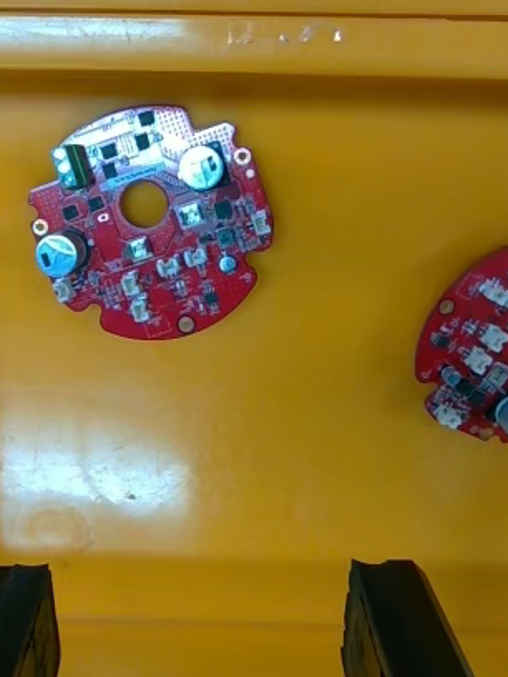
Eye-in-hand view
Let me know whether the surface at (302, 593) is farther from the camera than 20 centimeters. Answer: yes
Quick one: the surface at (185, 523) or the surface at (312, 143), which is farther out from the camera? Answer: the surface at (185, 523)
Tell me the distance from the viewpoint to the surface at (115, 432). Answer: about 29.8 centimeters
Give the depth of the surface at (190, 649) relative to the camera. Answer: about 33.5 centimeters
